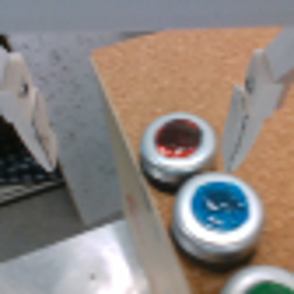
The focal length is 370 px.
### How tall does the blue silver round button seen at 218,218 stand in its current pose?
In this pose, the height of the blue silver round button seen at 218,218 is 0.042 metres.

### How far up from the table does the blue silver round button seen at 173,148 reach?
As it sits, the blue silver round button seen at 173,148 is 0.040 metres tall.

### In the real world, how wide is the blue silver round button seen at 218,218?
The real width of the blue silver round button seen at 218,218 is roughly 0.063 metres.

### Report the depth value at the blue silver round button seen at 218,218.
The depth at the blue silver round button seen at 218,218 is 0.266 metres.

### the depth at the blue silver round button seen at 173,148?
The blue silver round button seen at 173,148 is at a depth of 0.312 metres.

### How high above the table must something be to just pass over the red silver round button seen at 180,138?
The top of the red silver round button seen at 180,138 is 0.040 metres above the table.

